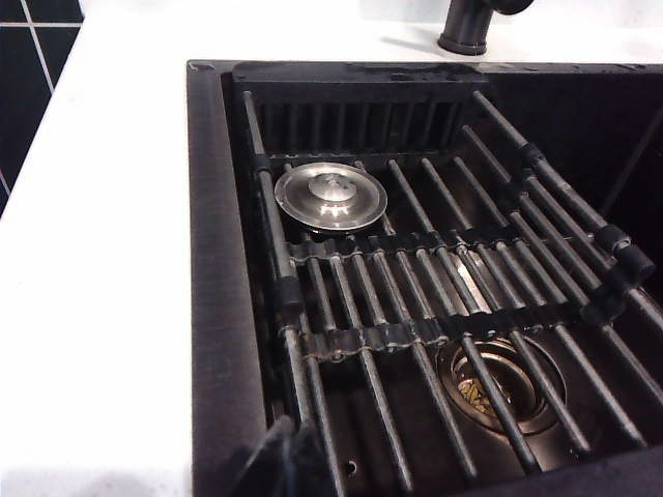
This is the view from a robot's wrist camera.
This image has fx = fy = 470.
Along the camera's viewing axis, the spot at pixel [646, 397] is 0.258 metres out.
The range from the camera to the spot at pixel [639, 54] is 0.513 metres.
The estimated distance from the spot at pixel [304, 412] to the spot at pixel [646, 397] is 0.196 metres.
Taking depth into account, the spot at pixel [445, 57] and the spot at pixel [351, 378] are 0.327 metres apart.
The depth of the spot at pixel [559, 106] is 0.458 metres.
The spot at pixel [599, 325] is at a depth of 0.285 metres.
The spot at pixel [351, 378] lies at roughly 0.273 metres from the camera.
